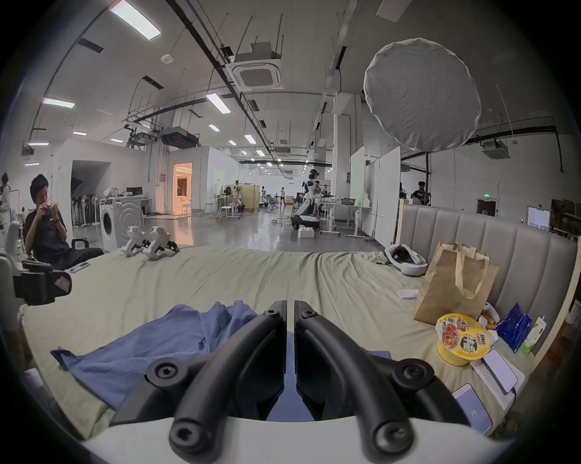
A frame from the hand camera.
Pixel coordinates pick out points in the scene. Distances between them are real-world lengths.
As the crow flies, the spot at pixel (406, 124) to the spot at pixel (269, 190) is 668 cm.
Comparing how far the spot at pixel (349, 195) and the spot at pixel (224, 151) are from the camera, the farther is the spot at pixel (224, 151).
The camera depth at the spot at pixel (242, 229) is 429 cm.
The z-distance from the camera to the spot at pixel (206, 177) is 634 cm.
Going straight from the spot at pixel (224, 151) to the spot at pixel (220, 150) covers 21 cm.
